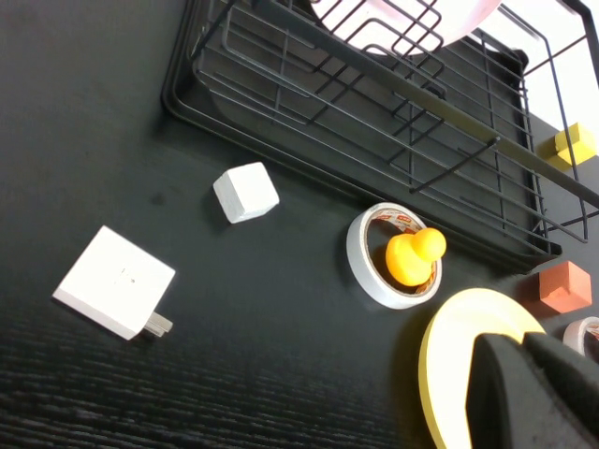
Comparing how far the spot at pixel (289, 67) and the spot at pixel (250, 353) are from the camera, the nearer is the spot at pixel (250, 353).
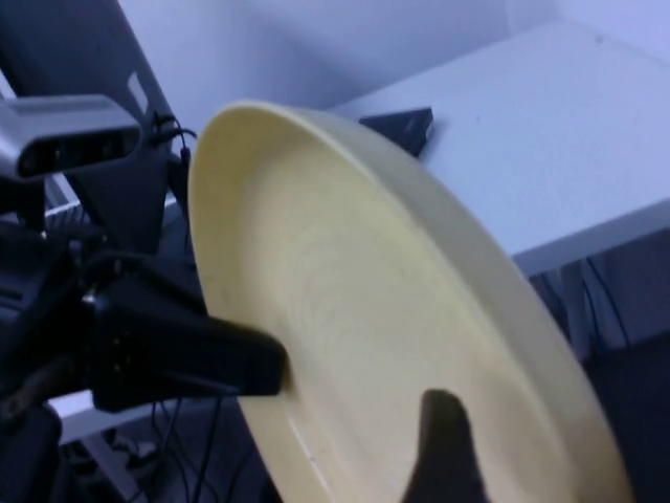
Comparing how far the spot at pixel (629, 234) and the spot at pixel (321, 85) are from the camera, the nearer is the spot at pixel (629, 234).
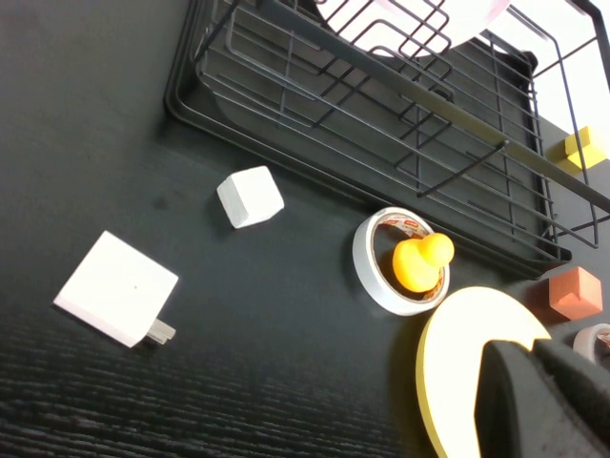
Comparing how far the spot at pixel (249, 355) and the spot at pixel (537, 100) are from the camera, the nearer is the spot at pixel (249, 355).
